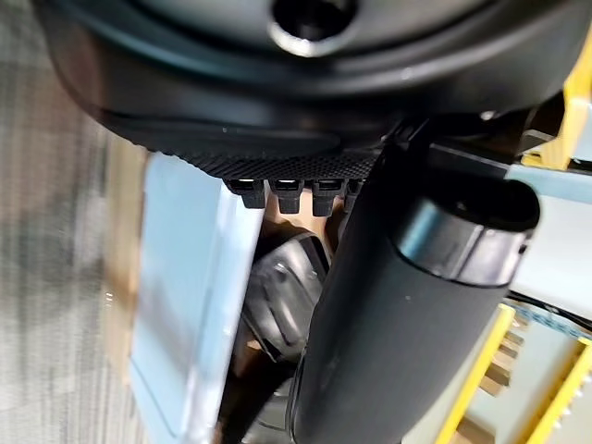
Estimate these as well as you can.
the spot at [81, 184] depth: 50 centimeters
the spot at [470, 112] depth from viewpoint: 5 centimeters
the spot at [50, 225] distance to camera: 50 centimeters
